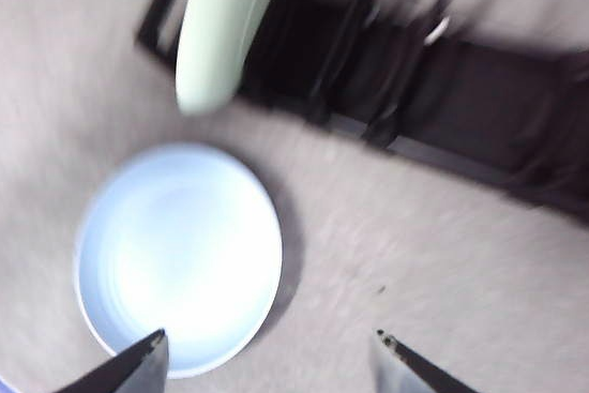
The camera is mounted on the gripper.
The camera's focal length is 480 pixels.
> Check whether the plate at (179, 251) sits less than 10 inches away from the jaw tips.
No
